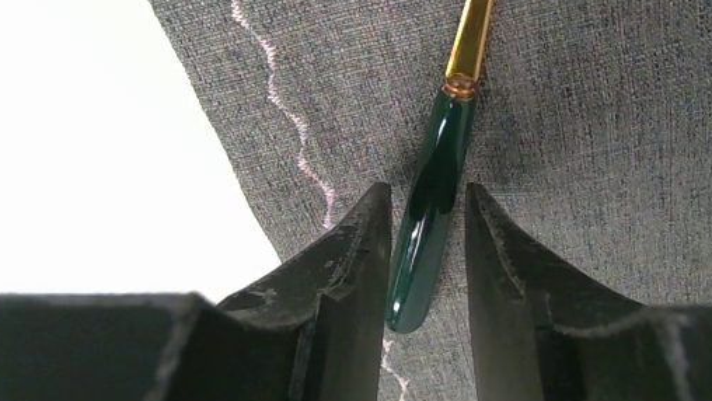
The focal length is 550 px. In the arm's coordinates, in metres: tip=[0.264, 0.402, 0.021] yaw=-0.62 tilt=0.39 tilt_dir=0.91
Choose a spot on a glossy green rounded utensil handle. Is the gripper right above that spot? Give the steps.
Glossy green rounded utensil handle: pixel (421, 239)
Where the gripper would land: (426, 192)
Error right in the picture ≈ -0.001 m
Error up in the picture ≈ -0.014 m
Picture right, in the arm's axes = (cos(yaw), sin(yaw)) = (cos(-0.62), sin(-0.62)) = (0.814, -0.581)
Picture up, in the arm's axes = (-sin(yaw), cos(yaw)) = (0.581, 0.814)
Move = error right × picture right + error up × picture up = -0.001 × (0.814, -0.581) + (-0.014) × (0.581, 0.814) = (-0.009, -0.011) m
New position = tip + move = (0.264, 0.402) + (-0.009, -0.011) = (0.255, 0.391) m
Length of the move = √((-0.009)² + (-0.011)²) = 0.014 m
Lined up (within 0.02 m)? 0.014 < 0.02, so yes
